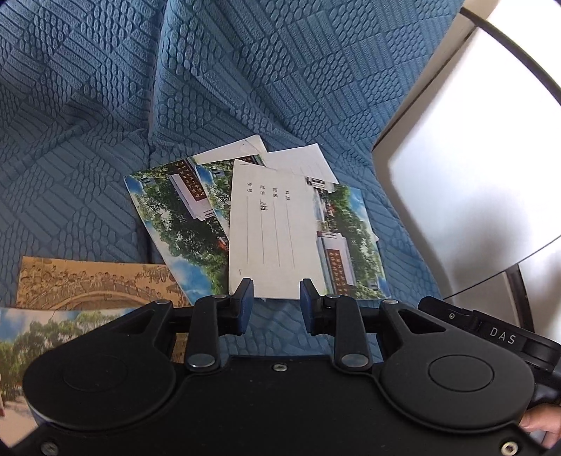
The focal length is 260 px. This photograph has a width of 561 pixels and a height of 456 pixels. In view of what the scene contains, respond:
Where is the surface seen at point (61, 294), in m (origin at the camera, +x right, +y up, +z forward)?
(-0.190, -0.065, 0.166)

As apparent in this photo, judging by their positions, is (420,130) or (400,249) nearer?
(400,249)

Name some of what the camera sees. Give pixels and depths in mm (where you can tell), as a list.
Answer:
- blue textured seat cover [105, 123]: 278 mm
- white form card [267, 232]: 283 mm
- scenery card [53, 337]

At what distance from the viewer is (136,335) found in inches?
2.51

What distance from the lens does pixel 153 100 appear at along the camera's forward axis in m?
0.26

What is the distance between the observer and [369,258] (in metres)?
0.32

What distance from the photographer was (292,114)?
0.34 m

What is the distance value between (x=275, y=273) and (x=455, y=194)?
36.0 cm

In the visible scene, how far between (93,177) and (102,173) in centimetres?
1.3

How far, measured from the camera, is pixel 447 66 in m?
0.35

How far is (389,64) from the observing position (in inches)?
11.66

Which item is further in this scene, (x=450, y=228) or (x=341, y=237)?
(x=450, y=228)

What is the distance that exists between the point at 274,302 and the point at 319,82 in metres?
0.27

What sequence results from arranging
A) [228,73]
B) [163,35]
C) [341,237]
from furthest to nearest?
[341,237]
[228,73]
[163,35]

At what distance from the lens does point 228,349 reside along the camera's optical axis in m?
0.21

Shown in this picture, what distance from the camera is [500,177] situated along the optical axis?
30.3 cm

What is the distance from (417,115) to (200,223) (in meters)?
0.46

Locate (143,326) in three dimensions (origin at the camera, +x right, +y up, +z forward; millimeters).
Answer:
(-46, -36, 77)
